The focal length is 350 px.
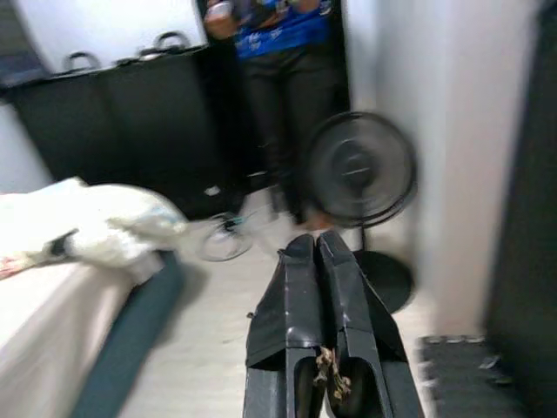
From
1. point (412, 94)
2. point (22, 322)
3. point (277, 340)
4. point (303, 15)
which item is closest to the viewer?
point (277, 340)

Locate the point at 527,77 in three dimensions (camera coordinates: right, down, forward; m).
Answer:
(0.450, -0.231, 0.632)

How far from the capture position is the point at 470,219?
0.811 m

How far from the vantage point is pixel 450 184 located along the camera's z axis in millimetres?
778

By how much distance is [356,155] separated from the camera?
3.424ft

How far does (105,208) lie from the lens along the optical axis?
1.015 metres

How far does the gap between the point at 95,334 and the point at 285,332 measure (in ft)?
3.424

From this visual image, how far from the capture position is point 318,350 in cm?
6.5

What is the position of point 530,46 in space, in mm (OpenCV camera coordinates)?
(436, -274, 606)

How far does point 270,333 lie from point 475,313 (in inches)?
42.13

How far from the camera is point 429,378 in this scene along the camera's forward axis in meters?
0.948

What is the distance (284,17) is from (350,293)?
1303 millimetres

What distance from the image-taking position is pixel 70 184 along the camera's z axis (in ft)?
3.385

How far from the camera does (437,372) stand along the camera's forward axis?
946 mm

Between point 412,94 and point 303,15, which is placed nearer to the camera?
point 412,94

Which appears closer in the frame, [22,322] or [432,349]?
[22,322]

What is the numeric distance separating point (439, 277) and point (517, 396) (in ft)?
1.045

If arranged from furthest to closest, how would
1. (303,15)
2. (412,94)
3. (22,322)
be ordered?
(303,15)
(412,94)
(22,322)

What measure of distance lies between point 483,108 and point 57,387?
3.621 feet

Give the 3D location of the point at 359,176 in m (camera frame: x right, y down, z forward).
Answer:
(0.241, -0.086, 1.055)

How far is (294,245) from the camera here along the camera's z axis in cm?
8.8

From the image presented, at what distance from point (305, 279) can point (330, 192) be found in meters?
1.039

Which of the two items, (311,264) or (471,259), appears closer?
(311,264)
